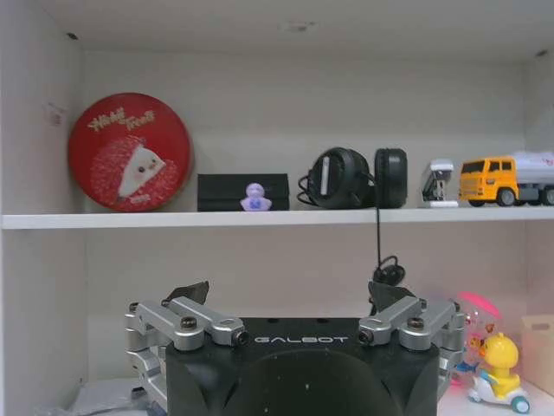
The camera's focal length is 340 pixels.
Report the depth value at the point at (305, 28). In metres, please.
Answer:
0.569 metres
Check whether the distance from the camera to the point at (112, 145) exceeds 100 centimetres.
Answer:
no
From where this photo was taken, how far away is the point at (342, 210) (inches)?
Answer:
19.5 inches
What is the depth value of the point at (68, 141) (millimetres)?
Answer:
574 millimetres
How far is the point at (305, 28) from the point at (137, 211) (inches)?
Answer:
16.6 inches
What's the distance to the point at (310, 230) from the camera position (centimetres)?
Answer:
68.5 centimetres
